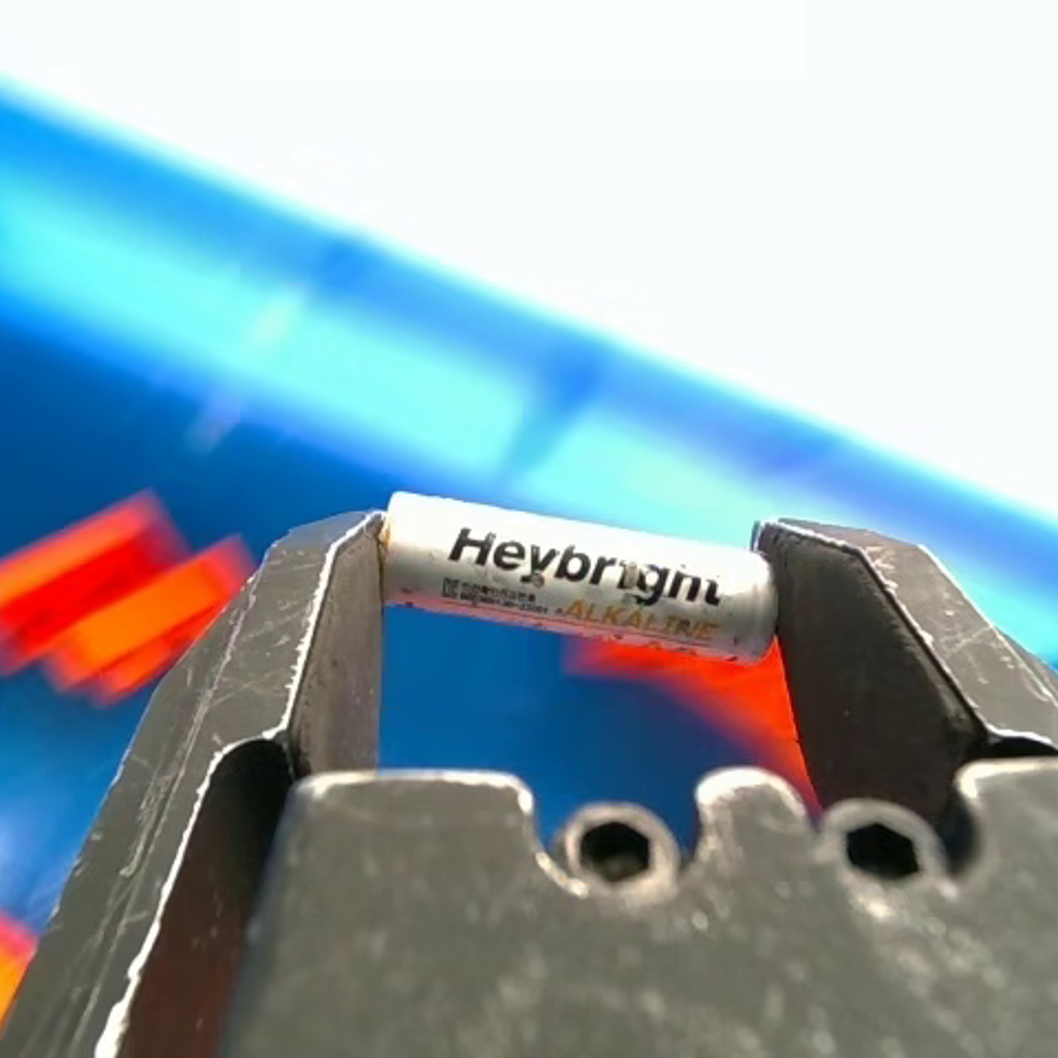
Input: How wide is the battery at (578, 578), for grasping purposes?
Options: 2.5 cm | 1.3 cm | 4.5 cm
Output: 1.3 cm
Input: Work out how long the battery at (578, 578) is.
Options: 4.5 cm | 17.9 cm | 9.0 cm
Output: 4.5 cm
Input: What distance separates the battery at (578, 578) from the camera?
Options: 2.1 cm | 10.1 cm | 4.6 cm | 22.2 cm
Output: 10.1 cm
